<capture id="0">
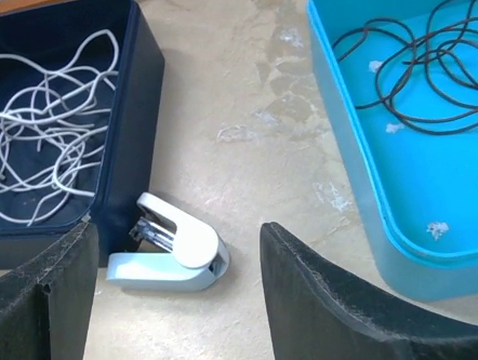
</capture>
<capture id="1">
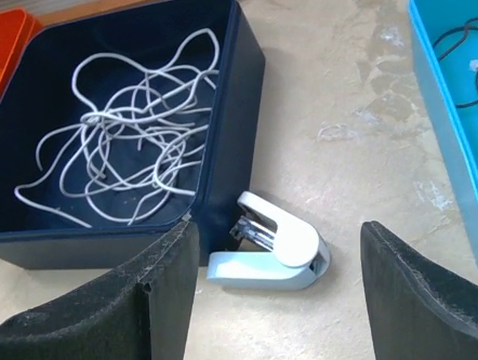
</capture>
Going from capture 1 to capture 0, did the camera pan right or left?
right

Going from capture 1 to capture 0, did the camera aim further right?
yes

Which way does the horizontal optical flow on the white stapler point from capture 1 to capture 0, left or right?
left

